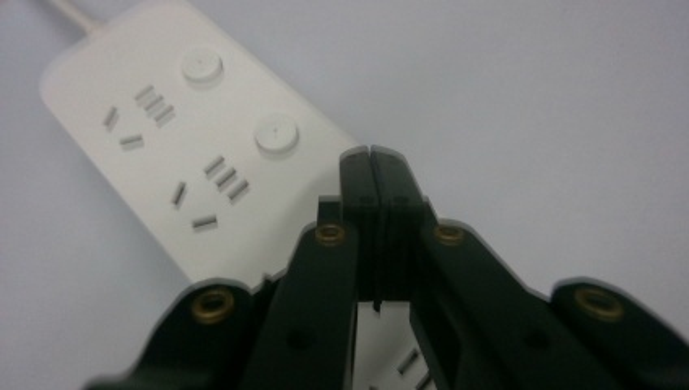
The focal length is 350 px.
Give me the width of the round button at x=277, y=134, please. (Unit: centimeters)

Approximately 1.4 cm

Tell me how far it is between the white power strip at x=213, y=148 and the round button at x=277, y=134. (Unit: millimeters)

Approximately 22 mm

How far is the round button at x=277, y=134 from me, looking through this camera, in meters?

Approximately 0.120 m

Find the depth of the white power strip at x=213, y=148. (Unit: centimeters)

Approximately 12.0 cm

